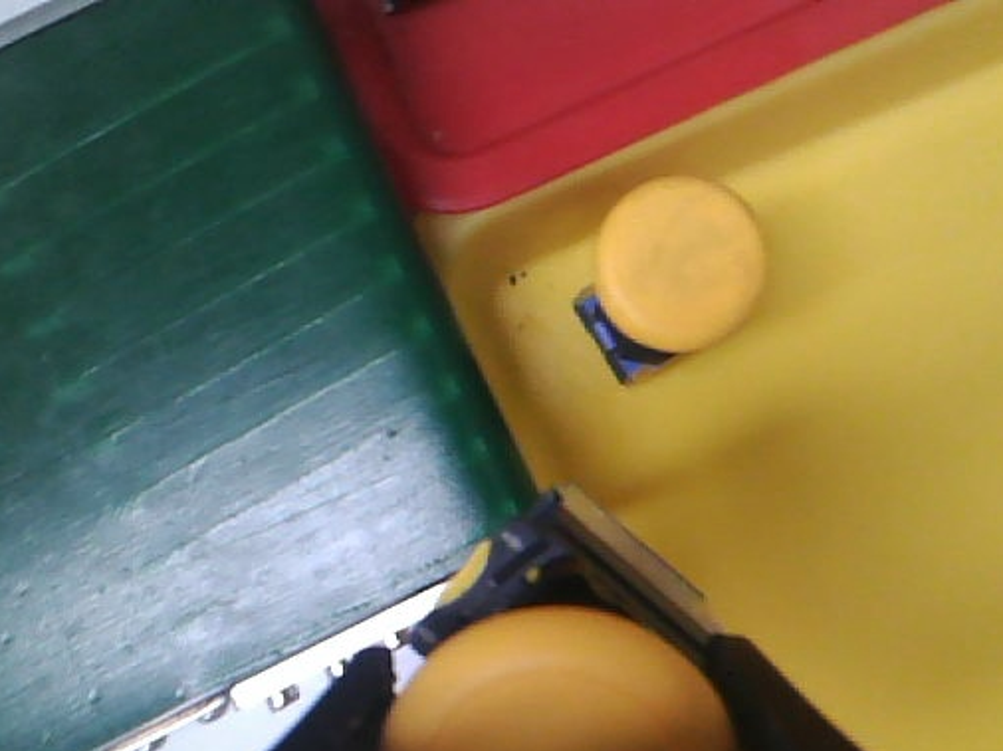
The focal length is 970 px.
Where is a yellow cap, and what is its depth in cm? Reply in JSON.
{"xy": [678, 242], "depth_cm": 21.5}
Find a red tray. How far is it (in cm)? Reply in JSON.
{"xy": [488, 98], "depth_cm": 28.9}
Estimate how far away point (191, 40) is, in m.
0.223
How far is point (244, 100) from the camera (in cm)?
22.3
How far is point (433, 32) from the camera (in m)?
0.289
